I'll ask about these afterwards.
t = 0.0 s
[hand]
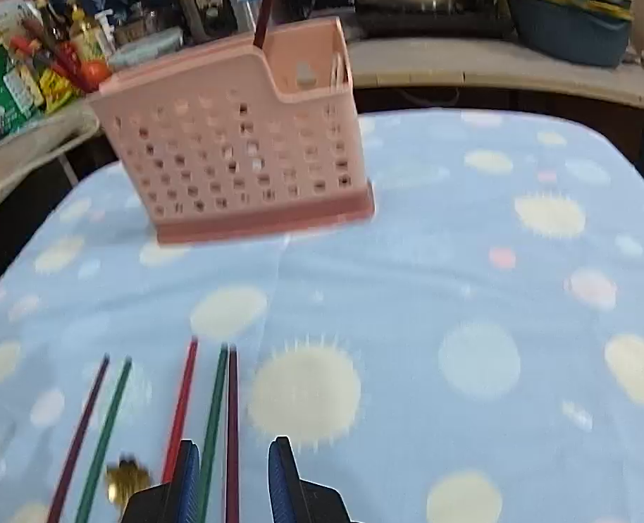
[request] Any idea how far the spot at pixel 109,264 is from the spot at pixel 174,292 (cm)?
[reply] Roughly 9.7 cm.
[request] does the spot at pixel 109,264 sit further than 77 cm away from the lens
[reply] Nope.
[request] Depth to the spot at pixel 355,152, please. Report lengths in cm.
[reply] Roughly 30.9 cm.
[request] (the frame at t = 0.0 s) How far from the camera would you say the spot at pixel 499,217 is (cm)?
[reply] Roughly 31.5 cm.
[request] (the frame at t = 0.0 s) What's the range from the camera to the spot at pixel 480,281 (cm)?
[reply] Roughly 26.7 cm.
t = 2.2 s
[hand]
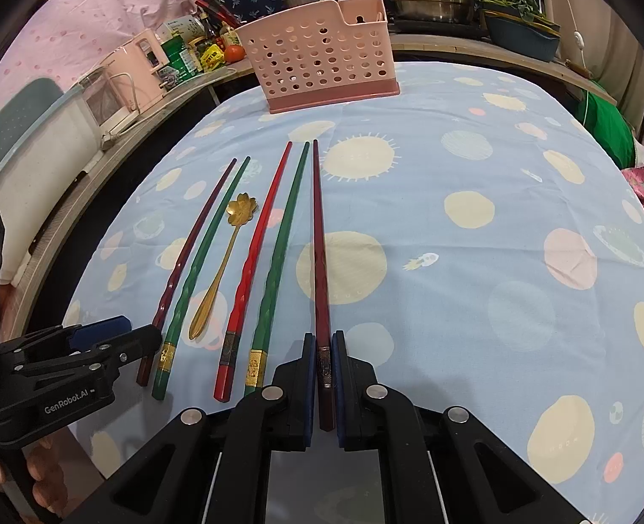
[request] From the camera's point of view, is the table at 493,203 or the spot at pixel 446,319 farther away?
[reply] The table at 493,203.
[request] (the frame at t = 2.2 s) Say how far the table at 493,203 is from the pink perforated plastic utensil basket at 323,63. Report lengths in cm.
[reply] Roughly 26.0 cm.
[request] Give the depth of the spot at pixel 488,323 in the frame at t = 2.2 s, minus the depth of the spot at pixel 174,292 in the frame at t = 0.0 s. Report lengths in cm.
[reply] -19.6 cm.
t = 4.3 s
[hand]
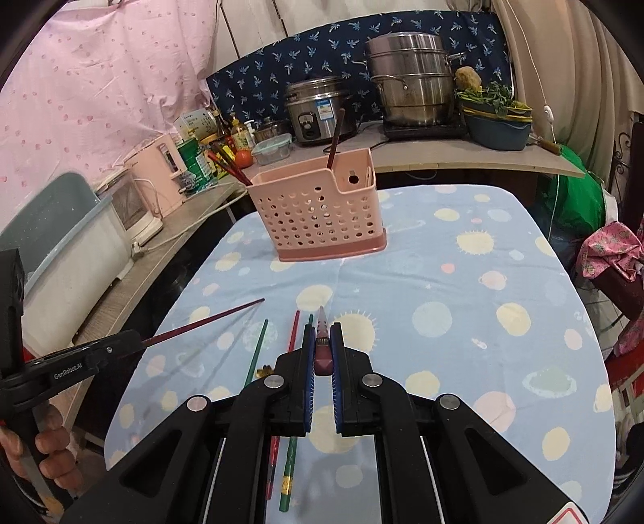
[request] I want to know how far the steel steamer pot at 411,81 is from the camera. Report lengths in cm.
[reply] Roughly 53.2 cm.
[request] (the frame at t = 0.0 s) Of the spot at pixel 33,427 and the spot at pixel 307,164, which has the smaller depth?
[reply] The spot at pixel 33,427.
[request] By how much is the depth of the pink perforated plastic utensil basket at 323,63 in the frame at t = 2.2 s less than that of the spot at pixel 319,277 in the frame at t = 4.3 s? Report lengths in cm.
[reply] 11.3 cm.
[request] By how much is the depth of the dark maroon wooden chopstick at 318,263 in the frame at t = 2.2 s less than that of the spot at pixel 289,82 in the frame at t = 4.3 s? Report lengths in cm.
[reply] 75.6 cm.
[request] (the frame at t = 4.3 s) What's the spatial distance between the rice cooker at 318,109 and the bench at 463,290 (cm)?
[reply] Roughly 77.1 cm.
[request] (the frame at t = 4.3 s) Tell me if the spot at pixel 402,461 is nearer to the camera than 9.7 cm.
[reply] Yep.
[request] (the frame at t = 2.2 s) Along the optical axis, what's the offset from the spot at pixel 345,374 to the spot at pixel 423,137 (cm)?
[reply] Roughly 12.2 cm.
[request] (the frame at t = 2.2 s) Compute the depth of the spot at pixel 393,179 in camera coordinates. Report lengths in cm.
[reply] Roughly 18.2 cm.
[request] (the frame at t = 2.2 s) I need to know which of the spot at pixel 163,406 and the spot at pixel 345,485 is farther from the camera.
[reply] The spot at pixel 163,406.
